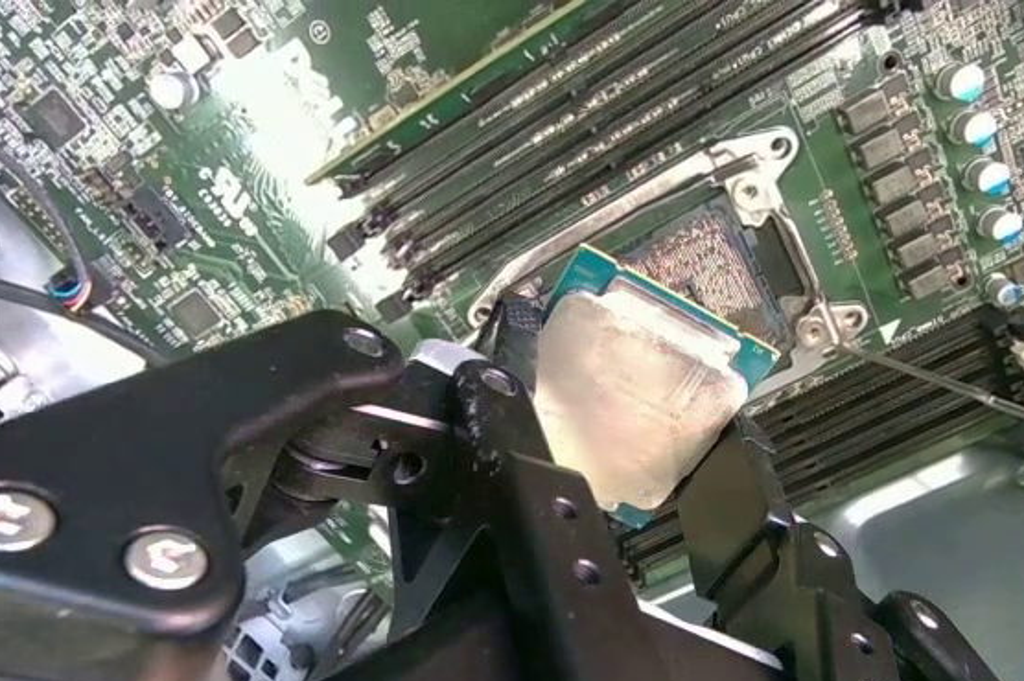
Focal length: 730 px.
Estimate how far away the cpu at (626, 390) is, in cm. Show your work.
Physical size ≈ 4.1 cm
Edge pixels: (540, 336), (710, 442)
Size in pixels = √((710 - 540)² + (442 - 336)²) = 200 px
Distance = focal length · physical size / size in pixels = 730 · 4.1 / 200 = 15.0 cm
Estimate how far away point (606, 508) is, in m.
0.16
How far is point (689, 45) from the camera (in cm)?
17.8
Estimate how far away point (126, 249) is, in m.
0.21
